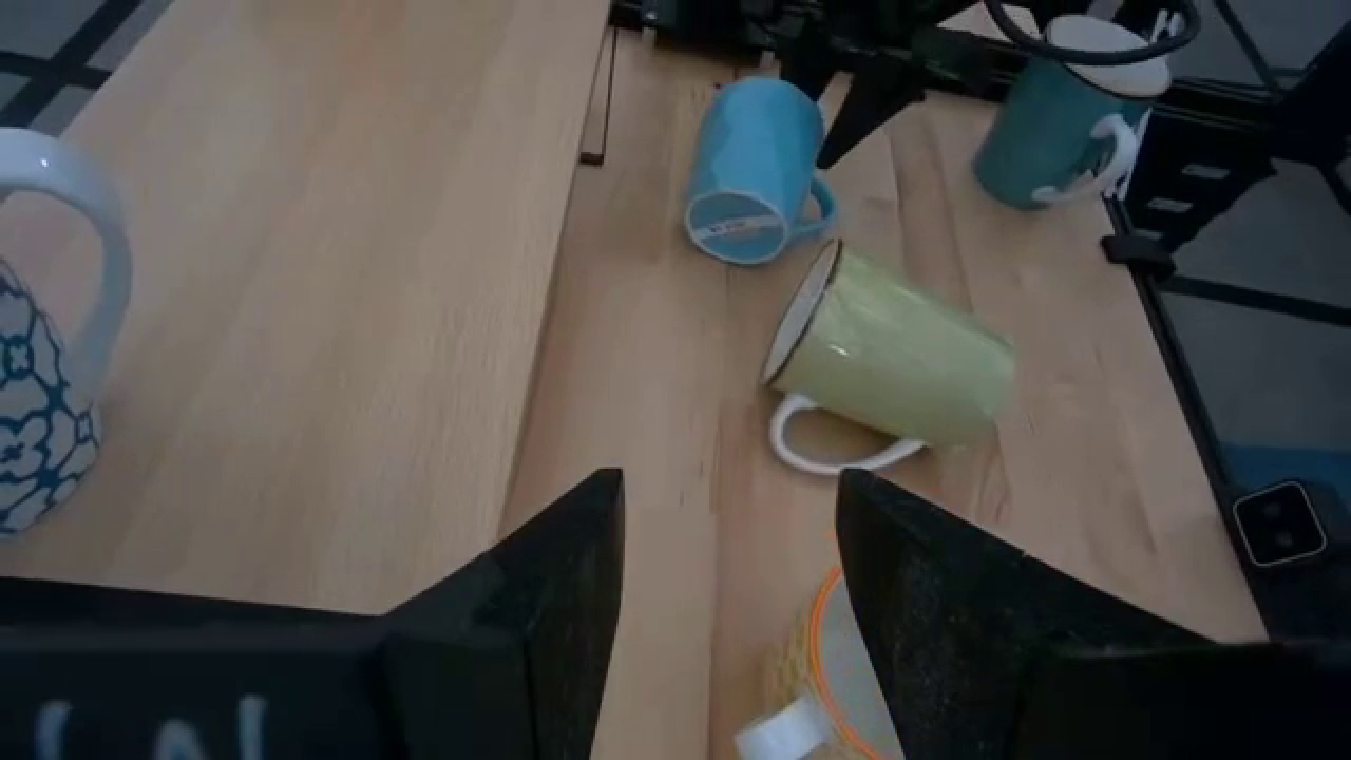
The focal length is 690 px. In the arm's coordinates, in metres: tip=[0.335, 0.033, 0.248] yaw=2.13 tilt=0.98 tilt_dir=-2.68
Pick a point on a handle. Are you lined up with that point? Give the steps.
Handle: pixel (45, 167)
Where the gripper would land if lowered straight down: (663, 673)
Gap right in the picture ≈ -0.144 m
Gap up in the picture ≈ 0.072 m
Picture right, in the arm's axes = (cos(yaw), sin(yaw)) = (cos(2.13), sin(2.13)) = (-0.531, 0.848)
Picture up, in the arm's axes = (-sin(yaw), cos(yaw)) = (-0.848, -0.531)
Move = gap right * picture right + gap up * picture up = -0.144 * (-0.531, 0.848) + 0.072 * (-0.848, -0.531) = (0.015, -0.160) m
New position = tip + move = (0.335, 0.033) + (0.015, -0.160) = (0.350, -0.127) m
Length of the move = sqrt(0.015^2 + (-0.160)^2) = 0.161 m
Lined up (within 0.02 m)? 0.161 >= 0.02, so no
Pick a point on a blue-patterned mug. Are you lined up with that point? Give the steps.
Blue-patterned mug: pixel (49, 376)
Where the gripper would land if lowered straight down: (663, 673)
Gap right in the picture ≈ -0.164 m
Gap up in the picture ≈ 0.054 m
Picture right, in the arm's axes = (cos(yaw), sin(yaw)) = (cos(2.13), sin(2.13)) = (-0.531, 0.848)
Picture up, in the arm's axes = (-sin(yaw), cos(yaw)) = (-0.848, -0.531)
Move = gap right * picture right + gap up * picture up = -0.164 * (-0.531, 0.848) + 0.054 * (-0.848, -0.531) = (0.041, -0.168) m
New position = tip + move = (0.335, 0.033) + (0.041, -0.168) = (0.376, -0.135) m
Length of the move = sqrt(0.041^2 + (-0.168)^2) = 0.173 m
Lined up (within 0.02 m)? 0.173 >= 0.02, so no
